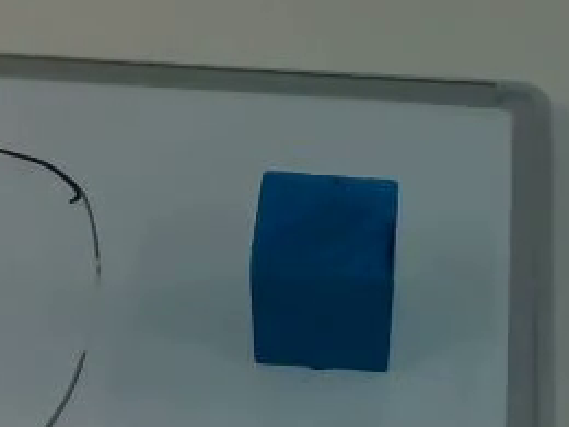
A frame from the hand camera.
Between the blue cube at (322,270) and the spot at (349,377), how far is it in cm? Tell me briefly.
Around 5.0 cm.
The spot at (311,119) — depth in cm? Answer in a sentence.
It's 57.7 cm away.
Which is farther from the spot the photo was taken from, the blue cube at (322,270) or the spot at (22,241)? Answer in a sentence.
The farther one is the spot at (22,241).
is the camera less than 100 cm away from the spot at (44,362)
Yes.
